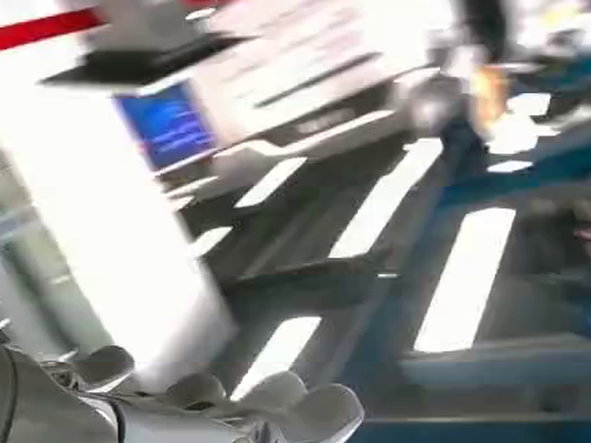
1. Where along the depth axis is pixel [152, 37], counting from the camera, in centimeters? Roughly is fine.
That's 129 cm.
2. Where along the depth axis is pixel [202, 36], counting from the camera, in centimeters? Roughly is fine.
Approximately 140 cm.
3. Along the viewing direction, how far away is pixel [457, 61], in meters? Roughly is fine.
1.83 m or so.
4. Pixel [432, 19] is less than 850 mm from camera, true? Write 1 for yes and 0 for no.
0
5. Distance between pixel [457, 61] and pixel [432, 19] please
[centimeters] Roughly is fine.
roughly 14 cm
